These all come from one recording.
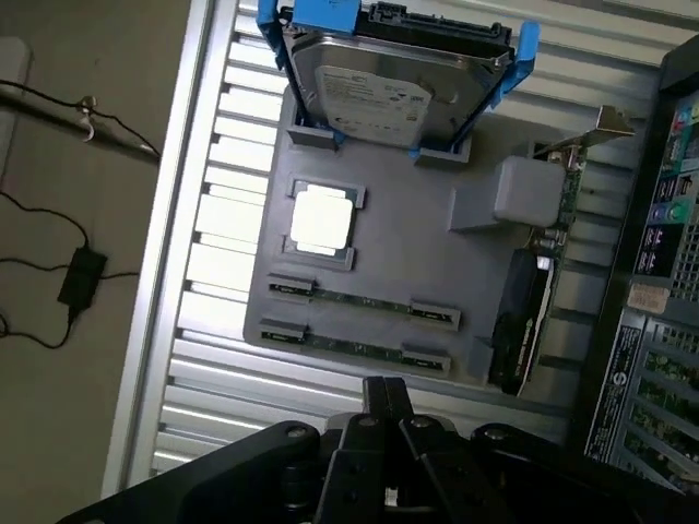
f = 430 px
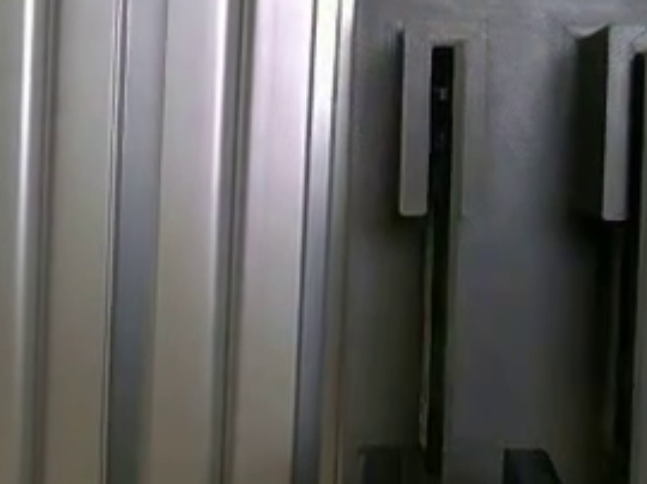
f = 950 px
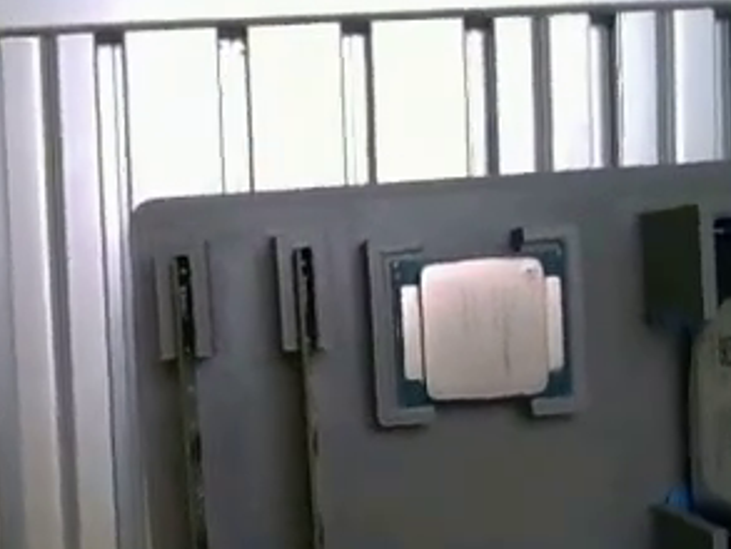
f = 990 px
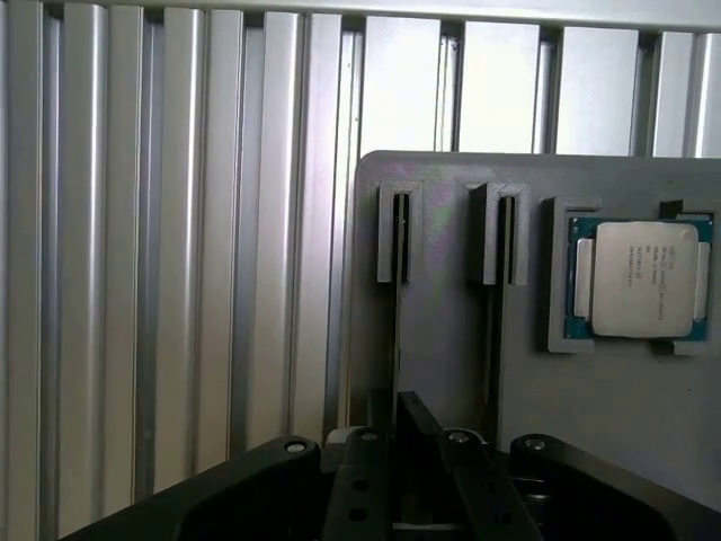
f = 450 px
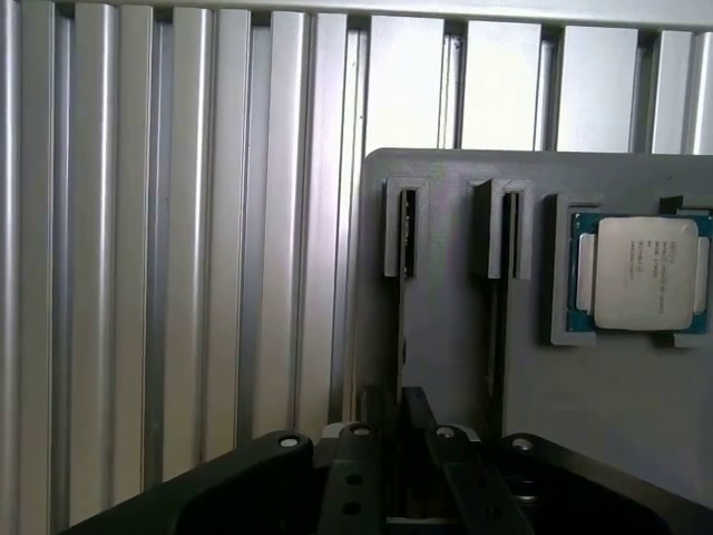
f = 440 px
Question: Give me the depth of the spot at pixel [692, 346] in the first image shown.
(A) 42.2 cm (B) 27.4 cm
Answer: B

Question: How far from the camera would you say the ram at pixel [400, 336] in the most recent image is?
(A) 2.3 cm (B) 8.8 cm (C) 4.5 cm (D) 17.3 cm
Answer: D

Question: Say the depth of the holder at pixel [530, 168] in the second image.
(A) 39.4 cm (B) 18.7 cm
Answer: B

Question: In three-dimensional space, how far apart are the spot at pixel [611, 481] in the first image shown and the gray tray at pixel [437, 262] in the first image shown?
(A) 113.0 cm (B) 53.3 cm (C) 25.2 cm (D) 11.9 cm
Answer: C

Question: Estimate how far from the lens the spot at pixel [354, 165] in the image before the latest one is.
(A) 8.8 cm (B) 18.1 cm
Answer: B

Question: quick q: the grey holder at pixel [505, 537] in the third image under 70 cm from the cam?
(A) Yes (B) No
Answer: A

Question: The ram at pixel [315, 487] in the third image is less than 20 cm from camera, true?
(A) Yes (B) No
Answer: B

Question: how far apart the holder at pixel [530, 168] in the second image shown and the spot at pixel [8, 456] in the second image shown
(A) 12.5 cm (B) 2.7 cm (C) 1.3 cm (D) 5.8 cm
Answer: A

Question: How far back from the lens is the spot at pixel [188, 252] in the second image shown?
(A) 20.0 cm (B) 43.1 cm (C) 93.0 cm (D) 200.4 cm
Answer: A

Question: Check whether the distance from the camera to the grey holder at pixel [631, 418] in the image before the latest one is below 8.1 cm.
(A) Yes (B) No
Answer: B

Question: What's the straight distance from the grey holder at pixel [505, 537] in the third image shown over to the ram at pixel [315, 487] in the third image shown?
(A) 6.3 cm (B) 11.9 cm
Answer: A

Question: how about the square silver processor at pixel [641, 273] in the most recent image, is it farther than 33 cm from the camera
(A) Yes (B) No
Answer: B

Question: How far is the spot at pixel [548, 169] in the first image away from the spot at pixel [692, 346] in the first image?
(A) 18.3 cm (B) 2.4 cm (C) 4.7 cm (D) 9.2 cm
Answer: A

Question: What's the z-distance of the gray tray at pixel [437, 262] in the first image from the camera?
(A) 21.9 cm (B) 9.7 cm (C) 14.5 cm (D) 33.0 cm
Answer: D

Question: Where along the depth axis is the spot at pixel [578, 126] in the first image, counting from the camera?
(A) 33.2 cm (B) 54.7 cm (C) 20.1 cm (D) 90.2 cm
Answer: A

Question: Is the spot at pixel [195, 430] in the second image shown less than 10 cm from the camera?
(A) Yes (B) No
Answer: B

